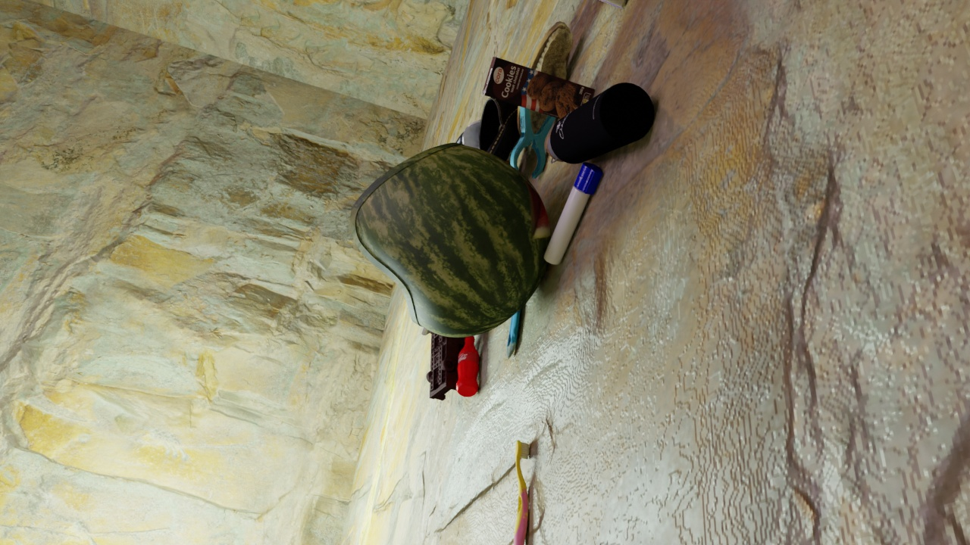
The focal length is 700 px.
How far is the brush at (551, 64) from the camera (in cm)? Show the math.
Edge pixels: (570, 29), (531, 118)
Real span across the view ~ 15.3 cm
Apparent span = sqrt((570 - 531)**2 + (118 - 29)**2) = 97 px
Depth = focal length * real span / apparent span = 700 * 15.3 / 97 = 110.4 cm
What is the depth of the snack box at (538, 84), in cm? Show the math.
Edge pixels: (490, 64), (592, 97)
Real span across the view ~ 14.5 cm
Apparent span = sqrt((592 - 490)**2 + (97 - 64)**2) = 107 px
Depth = focal length * real span / apparent span = 700 * 14.5 / 107 = 94.9 cm
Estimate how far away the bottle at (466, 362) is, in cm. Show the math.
Edge pixels: (470, 336), (467, 396)
Real span across the view ~ 10.3 cm
Apparent span = sqrt((470 - 467)**2 + (396 - 336)**2) = 60 px
Depth = focal length * real span / apparent span = 700 * 10.3 / 60 = 120.2 cm
